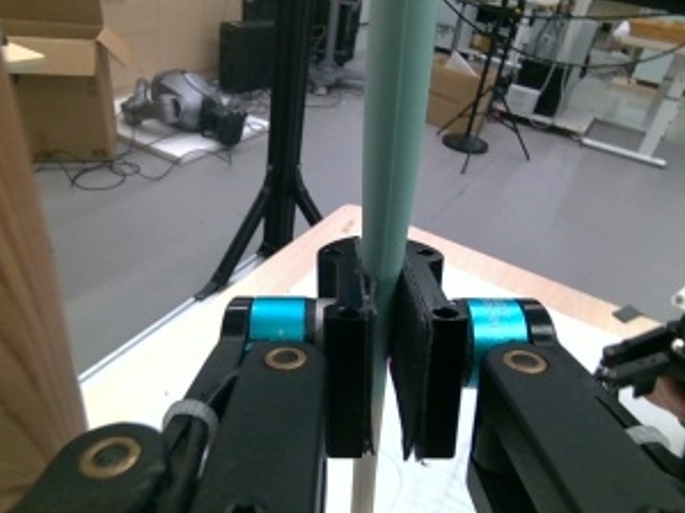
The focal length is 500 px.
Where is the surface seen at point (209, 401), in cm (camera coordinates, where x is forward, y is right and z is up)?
(6.7, -1.8, -2.0)

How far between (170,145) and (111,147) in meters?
0.27

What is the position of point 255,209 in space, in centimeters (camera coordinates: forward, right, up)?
(158.0, -27.9, 15.0)

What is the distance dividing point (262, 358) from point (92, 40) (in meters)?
2.26

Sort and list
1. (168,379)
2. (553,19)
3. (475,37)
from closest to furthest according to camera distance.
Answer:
(168,379), (553,19), (475,37)

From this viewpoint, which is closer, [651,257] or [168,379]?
[168,379]

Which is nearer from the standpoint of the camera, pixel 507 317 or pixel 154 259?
pixel 507 317

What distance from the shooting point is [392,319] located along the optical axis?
3.76 inches

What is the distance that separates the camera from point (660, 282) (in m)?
1.97

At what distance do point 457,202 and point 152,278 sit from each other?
139.8 cm

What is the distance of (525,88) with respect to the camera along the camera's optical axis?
3372 mm

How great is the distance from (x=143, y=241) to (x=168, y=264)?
0.17 meters

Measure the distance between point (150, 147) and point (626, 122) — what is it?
3360 millimetres

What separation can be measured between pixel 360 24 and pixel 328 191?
2.68 m

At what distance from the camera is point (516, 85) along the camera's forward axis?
338.8 cm

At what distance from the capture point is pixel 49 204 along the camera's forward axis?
6.029 ft

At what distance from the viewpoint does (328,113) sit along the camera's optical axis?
3.11 meters

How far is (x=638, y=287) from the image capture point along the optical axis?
1916 mm

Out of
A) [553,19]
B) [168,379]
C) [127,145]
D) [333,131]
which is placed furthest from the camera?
[553,19]

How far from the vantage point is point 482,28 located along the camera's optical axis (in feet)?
12.83

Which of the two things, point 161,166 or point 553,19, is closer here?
point 161,166

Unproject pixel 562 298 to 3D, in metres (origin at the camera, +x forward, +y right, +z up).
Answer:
(0.711, 0.311, -0.060)

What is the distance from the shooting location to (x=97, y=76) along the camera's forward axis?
1962mm
